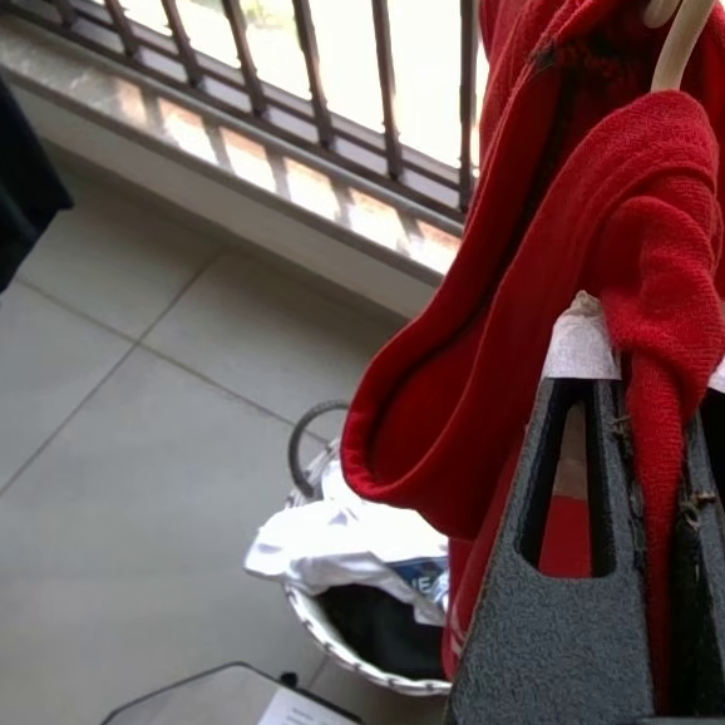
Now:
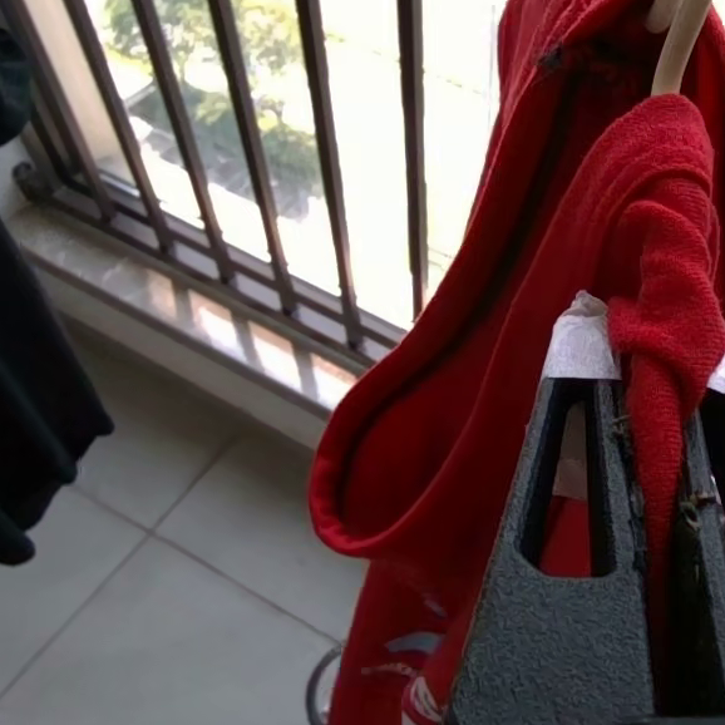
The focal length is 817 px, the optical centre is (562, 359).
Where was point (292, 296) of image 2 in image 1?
[262, 99]
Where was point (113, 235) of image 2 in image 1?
[76, 41]
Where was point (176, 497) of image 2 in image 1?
[160, 310]
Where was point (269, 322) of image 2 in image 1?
[240, 128]
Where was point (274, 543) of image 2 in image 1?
[258, 353]
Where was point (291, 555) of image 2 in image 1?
[275, 363]
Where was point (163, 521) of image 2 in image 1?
[149, 332]
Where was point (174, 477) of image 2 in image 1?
[158, 292]
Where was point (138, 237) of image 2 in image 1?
[102, 42]
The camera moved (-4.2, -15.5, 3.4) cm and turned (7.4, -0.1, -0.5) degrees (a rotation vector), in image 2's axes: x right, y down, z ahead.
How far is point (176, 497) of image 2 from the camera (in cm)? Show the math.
In image 1: (160, 310)
Lens distortion: small
With the camera's turn undone = (160, 310) rotated by (-7.4, 0.1, 0.5) degrees = (162, 412)
Disparity in y = 412 - 497 = -85 px
Pixels from centre = 412 - 359 = 53 px
Depth = (focal length * move down - pixels from centre * move ahead) / disparity = (817 * (-15.5) - 53 * 3.4) / (-85) = (-12663.5 - 180.2) / (-85) = -12843.7 / (-85) = 151.1 cm
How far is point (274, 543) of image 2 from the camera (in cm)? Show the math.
In image 1: (258, 353)
Lens distortion: small
With the camera's turn undone = (258, 353) rotated by (-7.4, 0.1, 0.5) degrees = (257, 456)
Disparity in y = 456 - 543 = -87 px
Pixels from centre = 456 - 359 = 97 px
Depth = (focal length * move down - pixels from centre * move ahead) / disparity = (817 * (-15.5) - 97 * 3.4) / (-87) = (-12663.5 - 329.8) / (-87) = -12993.3 / (-87) = 149.3 cm
